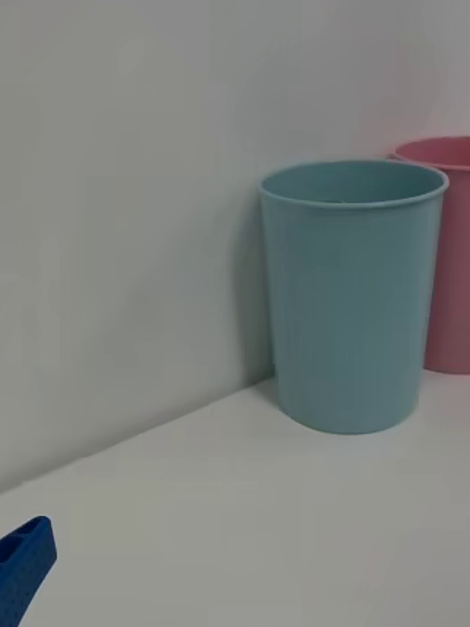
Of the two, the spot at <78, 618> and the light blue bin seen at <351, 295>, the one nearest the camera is the spot at <78, 618>.
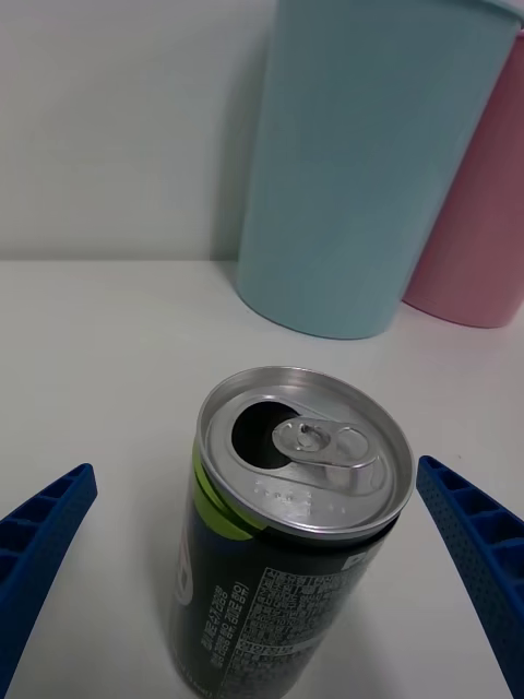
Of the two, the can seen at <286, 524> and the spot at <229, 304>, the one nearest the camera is the can seen at <286, 524>.
